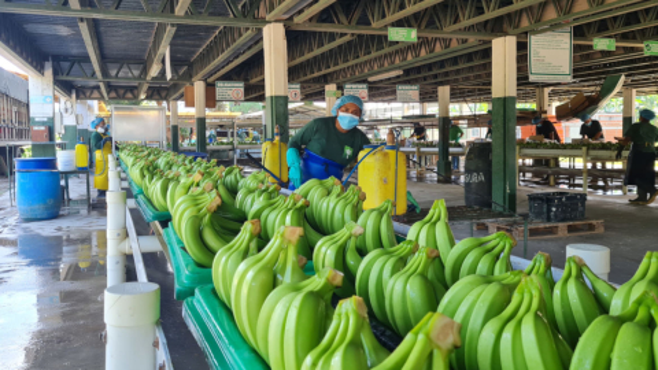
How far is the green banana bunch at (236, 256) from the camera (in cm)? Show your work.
Opposite edges: (256, 219), (219, 297)
True size ≈ 26.5 cm
Size in the image = √((256 − 219)² + (297 − 219)²) = 86 px
Focal length ≈ 520 px
Depth = focal length × true size / size in the image = 520 × 26.5 / 86 = 160.2 cm
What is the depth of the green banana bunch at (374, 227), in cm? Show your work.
Opposite edges: (386, 199), (386, 248)
True size ≈ 16.7 cm
Size in the image = 248 − 199 = 49 px
Depth = focal length × true size / size in the image = 520 × 16.7 / 49 = 177.2 cm
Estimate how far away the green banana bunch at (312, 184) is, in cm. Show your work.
Opposite edges: (293, 193), (337, 179)
True size ≈ 24.3 cm
Size in the image = √((337 − 293)² + (193 − 179)²) = 46 px
Depth = focal length × true size / size in the image = 520 × 24.3 / 46 = 274.7 cm
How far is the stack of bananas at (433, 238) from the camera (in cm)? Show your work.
Opposite edges: (429, 209), (448, 286)
True size ≈ 25.8 cm
Size in the image = √((448 − 429)² + (286 − 209)²) = 79 px
Depth = focal length × true size / size in the image = 520 × 25.8 / 79 = 169.8 cm
